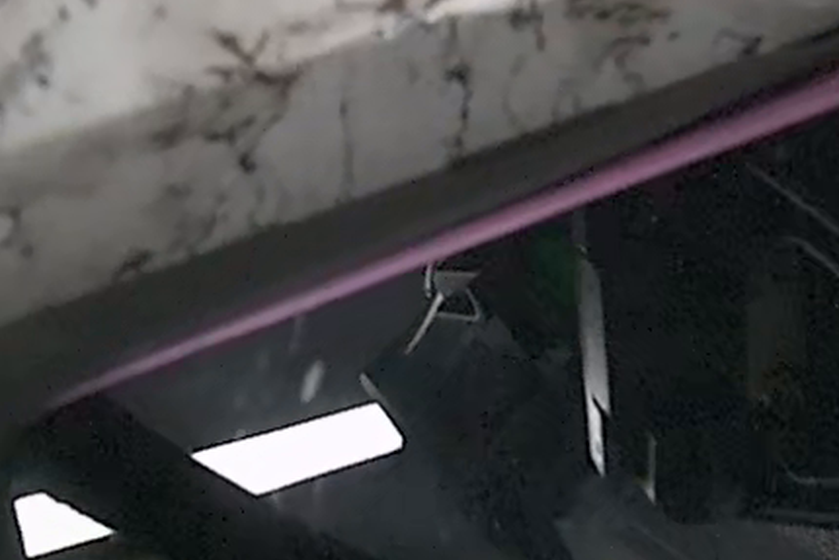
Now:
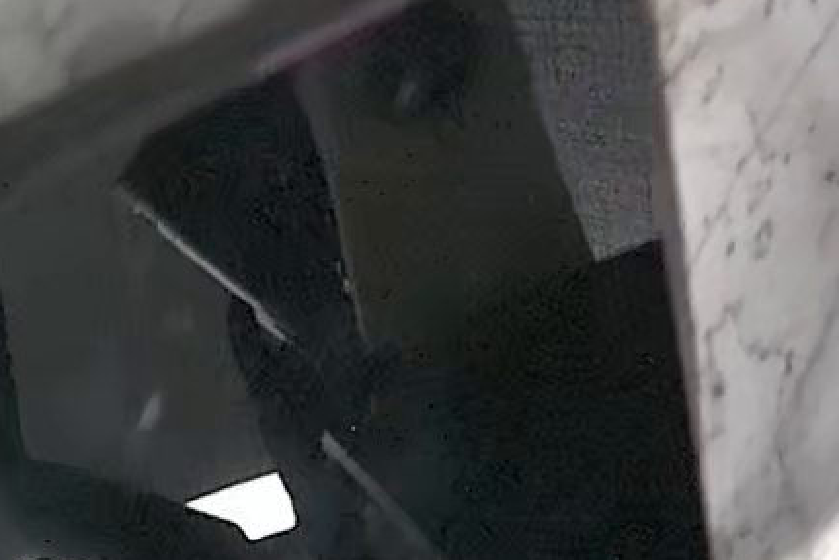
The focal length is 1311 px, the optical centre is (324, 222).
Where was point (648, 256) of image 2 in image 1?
moved
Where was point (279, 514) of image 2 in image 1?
moved
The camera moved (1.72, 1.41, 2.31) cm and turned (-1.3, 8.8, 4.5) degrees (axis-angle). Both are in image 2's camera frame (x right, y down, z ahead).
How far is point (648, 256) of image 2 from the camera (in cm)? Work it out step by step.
Match in image 1: it moved, so can't triangulate
Depth by eye: about 13.6 cm
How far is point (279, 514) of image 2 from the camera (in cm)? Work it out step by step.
Match in image 1: it moved, so can't triangulate
Depth by eye: about 10.5 cm
